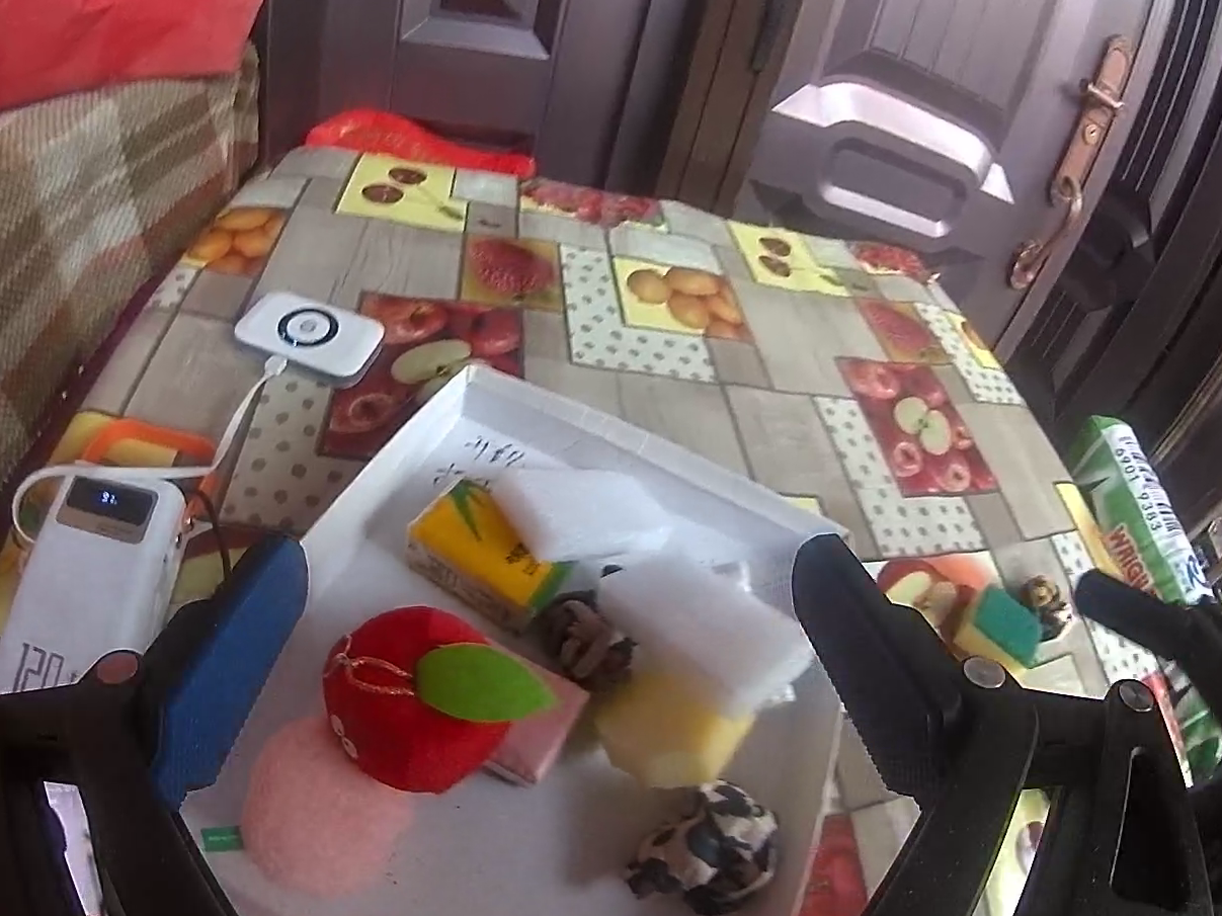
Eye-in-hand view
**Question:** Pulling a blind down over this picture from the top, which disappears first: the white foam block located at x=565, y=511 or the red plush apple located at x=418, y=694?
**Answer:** the white foam block

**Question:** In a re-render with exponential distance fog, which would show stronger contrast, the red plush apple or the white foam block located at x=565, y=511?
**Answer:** the red plush apple

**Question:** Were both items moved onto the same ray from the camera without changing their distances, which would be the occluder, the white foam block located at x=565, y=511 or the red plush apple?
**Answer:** the red plush apple

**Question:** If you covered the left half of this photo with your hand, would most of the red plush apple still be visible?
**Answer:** no

